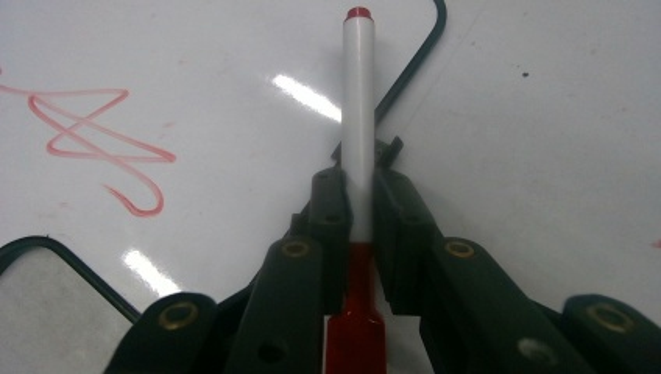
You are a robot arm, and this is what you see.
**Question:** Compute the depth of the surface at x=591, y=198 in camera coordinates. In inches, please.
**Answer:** It's roughly 4.2 in from the lens.

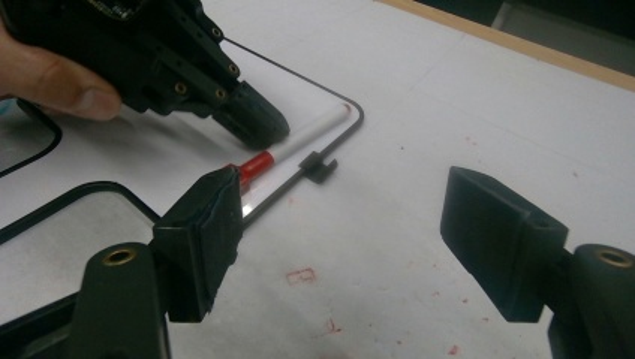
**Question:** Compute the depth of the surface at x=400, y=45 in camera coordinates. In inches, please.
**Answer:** It's roughly 13.1 in from the lens.

